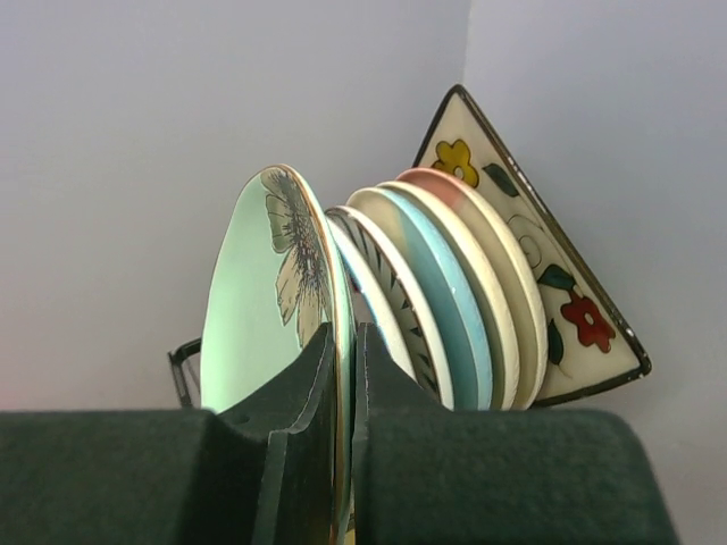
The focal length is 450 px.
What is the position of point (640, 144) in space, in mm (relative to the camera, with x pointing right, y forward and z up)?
(172, 278, 82)

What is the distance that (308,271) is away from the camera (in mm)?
192

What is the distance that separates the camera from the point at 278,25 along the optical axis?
1.037ft

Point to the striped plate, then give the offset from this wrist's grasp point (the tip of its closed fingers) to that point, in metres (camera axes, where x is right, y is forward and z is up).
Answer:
(384, 283), offset (0.017, 0.118, 0.015)

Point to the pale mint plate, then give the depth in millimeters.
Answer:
[273, 295], 226 millimeters

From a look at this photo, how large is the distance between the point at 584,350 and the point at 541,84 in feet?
0.65

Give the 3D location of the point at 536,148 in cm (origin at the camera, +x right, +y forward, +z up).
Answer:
(13.7, 35.8, 10.2)

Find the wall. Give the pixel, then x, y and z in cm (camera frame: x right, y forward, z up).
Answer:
(114, 114), at (-17.5, 30.5, 11.1)

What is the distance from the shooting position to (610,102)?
0.936 feet

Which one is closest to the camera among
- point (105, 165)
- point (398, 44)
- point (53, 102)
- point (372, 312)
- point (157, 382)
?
point (372, 312)

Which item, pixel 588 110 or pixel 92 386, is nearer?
pixel 588 110

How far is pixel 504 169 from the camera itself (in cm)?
27.5

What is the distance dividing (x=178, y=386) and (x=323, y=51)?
300 mm

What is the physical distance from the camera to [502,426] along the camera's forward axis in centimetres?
3.3

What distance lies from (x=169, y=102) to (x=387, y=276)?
0.20 metres

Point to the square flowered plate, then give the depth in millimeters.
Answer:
(545,273), 284 millimeters

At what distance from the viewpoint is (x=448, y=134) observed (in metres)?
0.32

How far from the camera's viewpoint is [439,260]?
0.859ft

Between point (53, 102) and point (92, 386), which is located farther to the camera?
point (92, 386)

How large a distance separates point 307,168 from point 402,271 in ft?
0.59

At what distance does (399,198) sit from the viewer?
297 mm
